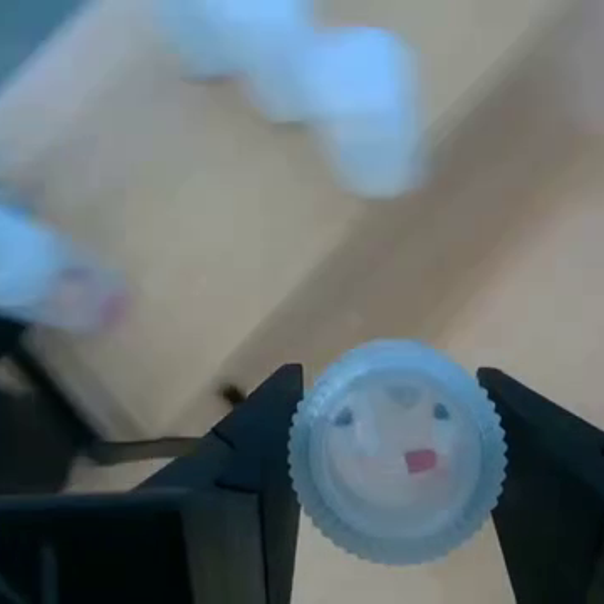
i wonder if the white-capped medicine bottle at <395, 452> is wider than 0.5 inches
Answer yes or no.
yes
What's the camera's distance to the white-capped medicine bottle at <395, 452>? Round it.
8 centimetres
